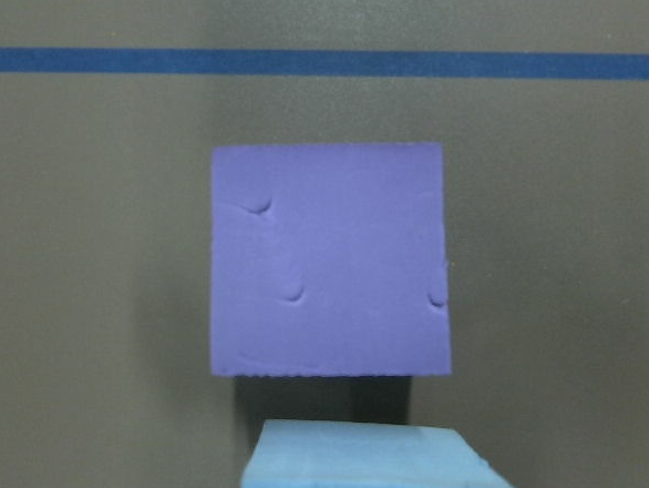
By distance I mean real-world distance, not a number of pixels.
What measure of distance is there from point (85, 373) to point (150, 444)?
0.04 m

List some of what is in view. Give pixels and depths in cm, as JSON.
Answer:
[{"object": "purple block", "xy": [330, 261], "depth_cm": 13.1}, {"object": "blue block", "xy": [379, 469], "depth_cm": 12.6}]

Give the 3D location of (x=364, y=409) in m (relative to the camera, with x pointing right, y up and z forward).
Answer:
(0.015, -0.060, 0.187)

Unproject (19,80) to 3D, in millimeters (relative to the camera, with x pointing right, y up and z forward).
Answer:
(-119, 64, 197)

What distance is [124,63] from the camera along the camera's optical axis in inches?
7.74

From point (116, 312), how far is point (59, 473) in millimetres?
63

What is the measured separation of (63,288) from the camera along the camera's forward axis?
0.630 feet

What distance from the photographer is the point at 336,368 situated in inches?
5.07

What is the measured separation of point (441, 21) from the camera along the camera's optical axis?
7.66 inches

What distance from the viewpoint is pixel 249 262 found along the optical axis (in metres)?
0.13

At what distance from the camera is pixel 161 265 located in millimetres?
191

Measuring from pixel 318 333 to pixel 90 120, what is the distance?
131mm

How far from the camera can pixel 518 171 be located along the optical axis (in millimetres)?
191

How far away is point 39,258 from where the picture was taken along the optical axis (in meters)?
0.19

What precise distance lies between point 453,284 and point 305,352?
8.0 cm
